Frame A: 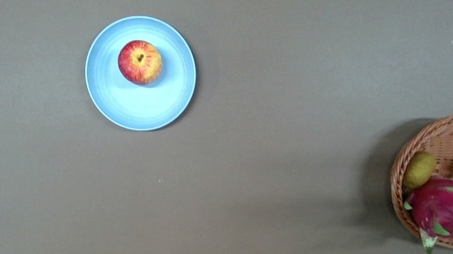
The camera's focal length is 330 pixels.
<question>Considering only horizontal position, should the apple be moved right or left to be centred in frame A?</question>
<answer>right</answer>
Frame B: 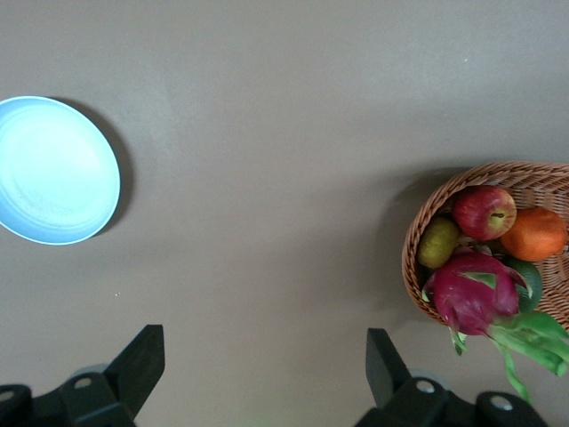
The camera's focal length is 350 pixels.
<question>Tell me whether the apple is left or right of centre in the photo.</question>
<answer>right</answer>
